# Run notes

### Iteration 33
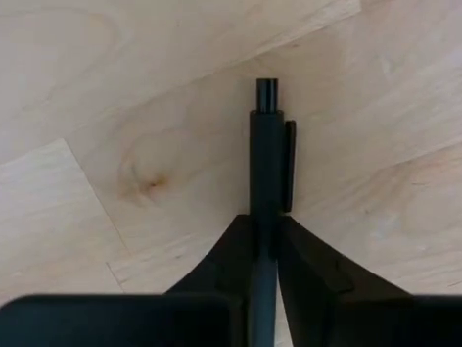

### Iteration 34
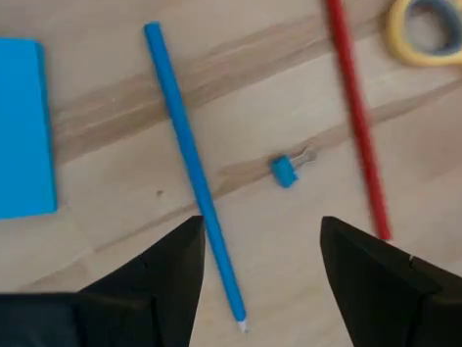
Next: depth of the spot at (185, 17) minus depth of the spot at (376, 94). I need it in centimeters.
-2.7 centimeters.
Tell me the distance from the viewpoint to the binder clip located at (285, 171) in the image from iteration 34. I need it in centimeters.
16.5 centimeters.
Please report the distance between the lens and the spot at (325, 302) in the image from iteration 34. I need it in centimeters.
19.4 centimeters.
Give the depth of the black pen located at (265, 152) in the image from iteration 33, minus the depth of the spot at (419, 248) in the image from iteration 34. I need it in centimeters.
-10.8 centimeters.
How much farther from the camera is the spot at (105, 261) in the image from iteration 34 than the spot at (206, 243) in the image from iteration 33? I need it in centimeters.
4.9 centimeters.
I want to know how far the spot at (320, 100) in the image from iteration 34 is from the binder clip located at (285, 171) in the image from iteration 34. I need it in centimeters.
4.2 centimeters.
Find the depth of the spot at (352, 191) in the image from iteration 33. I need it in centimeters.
10.2 centimeters.
